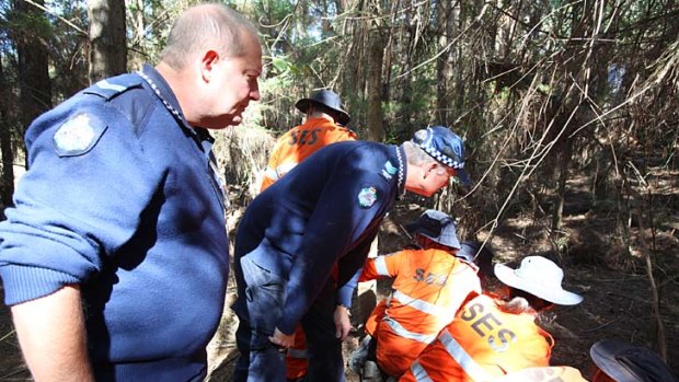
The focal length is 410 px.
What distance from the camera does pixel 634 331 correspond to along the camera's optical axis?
420 centimetres

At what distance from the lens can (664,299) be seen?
16.5 feet

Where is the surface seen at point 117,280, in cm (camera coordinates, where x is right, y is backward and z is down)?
(-56, -104, 23)

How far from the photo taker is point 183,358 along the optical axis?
4.10ft

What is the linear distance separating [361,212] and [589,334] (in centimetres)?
365

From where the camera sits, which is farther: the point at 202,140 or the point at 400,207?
the point at 400,207

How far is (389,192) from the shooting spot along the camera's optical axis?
2.08 metres

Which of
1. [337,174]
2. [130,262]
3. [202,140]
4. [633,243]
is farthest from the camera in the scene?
[633,243]

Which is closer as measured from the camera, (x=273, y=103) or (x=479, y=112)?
(x=479, y=112)

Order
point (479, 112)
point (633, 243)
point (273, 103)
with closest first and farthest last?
point (479, 112) < point (633, 243) < point (273, 103)

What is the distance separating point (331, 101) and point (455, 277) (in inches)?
70.6

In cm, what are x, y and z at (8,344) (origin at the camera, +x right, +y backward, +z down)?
(-362, -450, 168)

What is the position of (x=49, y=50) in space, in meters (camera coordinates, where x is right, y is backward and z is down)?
(-4.54, -6.44, -2.20)

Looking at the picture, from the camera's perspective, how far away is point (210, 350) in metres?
3.78

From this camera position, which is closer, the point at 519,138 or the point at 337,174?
the point at 337,174

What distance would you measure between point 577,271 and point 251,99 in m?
6.68

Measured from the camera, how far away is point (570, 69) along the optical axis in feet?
7.59

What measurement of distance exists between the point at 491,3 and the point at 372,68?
1.78m

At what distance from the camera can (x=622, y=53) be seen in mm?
2576

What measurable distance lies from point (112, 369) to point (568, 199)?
1123cm

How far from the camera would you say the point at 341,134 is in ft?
11.3

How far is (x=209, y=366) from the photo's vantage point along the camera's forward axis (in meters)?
3.54

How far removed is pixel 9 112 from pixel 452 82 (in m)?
7.53
